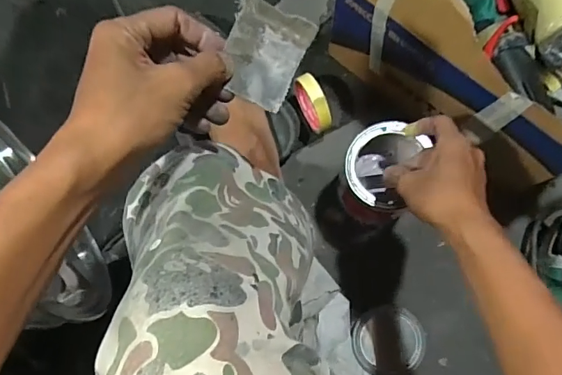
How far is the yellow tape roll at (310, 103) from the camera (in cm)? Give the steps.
Edge pixels: (301, 74), (325, 131)
Physical span ≈ 8.6 cm
Span in pixels = √((325 - 301)² + (131 - 74)²) = 62 px
Focal length ≈ 460 px
Distance = focal length × physical span / span in pixels = 460 × 8.6 / 62 = 63.8 cm
